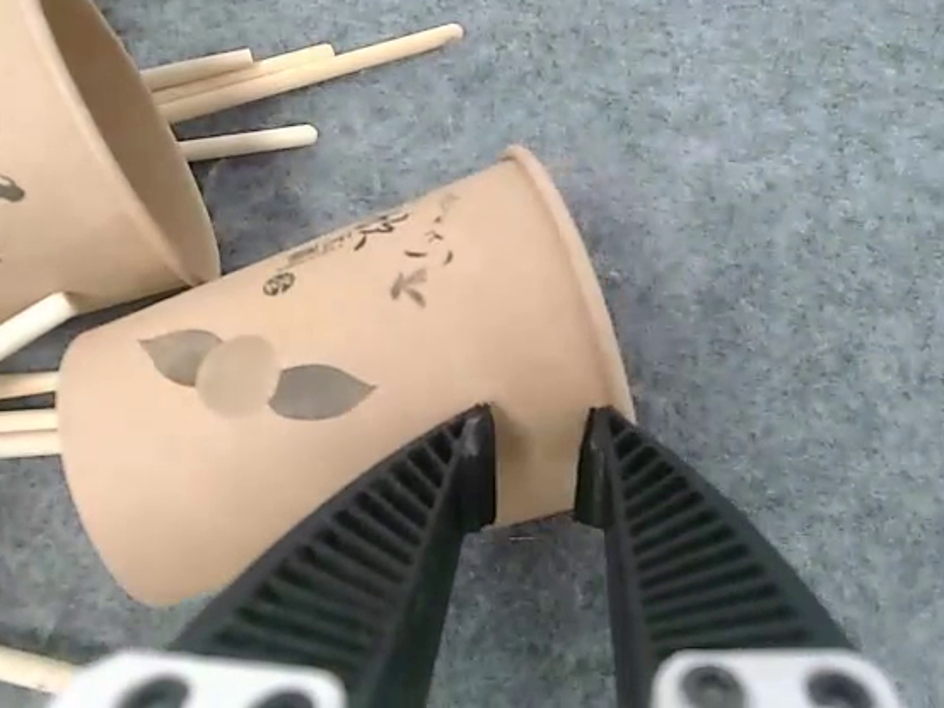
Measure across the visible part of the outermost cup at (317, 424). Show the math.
Real span ≈ 10.2 cm
Edges: (83, 526), (602, 301)
Span in pixels = √((602 - 83)² + (526 - 301)²) = 566 px
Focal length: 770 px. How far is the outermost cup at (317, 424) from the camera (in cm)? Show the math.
Distance = focal length · real span / span in pixels = 770 · 10.2 / 566 = 13.9 cm
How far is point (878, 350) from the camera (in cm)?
21.4
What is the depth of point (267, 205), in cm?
21.8
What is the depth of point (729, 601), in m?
0.088
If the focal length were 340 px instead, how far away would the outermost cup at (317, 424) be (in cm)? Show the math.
Distance = focal length · real span / span in pixels = 340 · 10.2 / 566 = 6.1 cm
